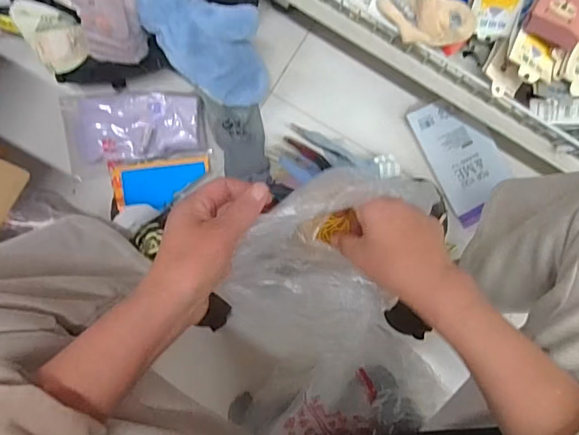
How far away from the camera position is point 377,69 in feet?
2.54

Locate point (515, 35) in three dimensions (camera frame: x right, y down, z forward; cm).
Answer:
(28.8, -23.2, 56.1)

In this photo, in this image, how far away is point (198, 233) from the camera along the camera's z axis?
34.6 centimetres

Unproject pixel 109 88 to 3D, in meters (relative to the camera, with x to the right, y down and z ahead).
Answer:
(-0.286, -0.207, 0.756)

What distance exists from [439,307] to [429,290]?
15 millimetres

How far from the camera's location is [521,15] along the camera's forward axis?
1.845 feet

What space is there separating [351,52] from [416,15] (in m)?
0.18

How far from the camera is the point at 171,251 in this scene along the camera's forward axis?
0.34 m

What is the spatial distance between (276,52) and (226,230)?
530 millimetres

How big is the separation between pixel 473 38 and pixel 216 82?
37.4cm

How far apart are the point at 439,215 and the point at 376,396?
330 mm

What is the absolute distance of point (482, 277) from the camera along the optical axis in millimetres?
533

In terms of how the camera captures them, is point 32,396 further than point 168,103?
No

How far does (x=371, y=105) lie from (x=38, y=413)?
0.66m

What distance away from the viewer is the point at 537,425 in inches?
11.87

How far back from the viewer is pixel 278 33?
78.3 centimetres

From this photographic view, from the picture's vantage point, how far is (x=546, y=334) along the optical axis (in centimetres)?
38.2

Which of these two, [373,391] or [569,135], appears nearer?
[373,391]

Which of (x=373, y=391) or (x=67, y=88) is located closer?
(x=373, y=391)

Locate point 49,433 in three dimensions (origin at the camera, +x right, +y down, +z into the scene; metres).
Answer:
(-0.130, 0.117, 0.266)

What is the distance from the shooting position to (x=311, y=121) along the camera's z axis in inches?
30.96

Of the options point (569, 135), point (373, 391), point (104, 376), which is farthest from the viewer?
point (569, 135)

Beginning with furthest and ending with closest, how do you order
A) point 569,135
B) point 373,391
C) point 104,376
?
point 569,135 > point 373,391 > point 104,376
